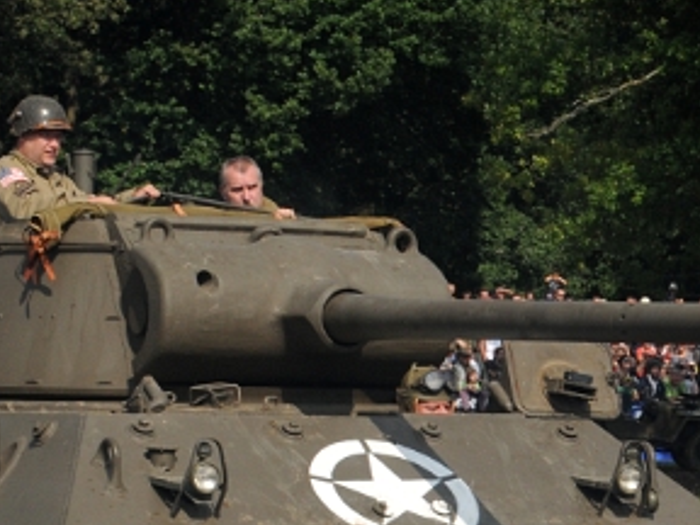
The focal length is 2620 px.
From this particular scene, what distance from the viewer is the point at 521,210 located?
4644 centimetres

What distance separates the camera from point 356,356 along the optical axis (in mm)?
12609

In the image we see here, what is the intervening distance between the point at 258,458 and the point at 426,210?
102ft

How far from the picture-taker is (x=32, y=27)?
3640 cm

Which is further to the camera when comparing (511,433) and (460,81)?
(460,81)

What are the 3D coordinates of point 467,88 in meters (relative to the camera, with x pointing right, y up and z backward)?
(1.84, 2.71, -40.98)

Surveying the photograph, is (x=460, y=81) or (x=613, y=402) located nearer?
(x=613, y=402)

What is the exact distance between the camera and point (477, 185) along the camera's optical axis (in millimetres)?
42842

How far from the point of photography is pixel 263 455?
11639 millimetres

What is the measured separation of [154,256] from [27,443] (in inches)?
50.3

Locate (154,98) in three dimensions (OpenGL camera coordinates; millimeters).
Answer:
(-2926, 2452, -39675)

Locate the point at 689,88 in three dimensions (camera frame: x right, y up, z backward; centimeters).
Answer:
(316, 162, -2440)

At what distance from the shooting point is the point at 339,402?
42.1ft

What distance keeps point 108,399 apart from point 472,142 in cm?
3028

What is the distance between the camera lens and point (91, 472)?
11124mm

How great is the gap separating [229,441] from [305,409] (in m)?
1.05

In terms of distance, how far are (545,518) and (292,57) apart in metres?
27.3

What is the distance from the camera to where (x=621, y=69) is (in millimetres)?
24693

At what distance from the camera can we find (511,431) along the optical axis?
41.3ft

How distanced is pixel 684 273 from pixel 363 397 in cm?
2985
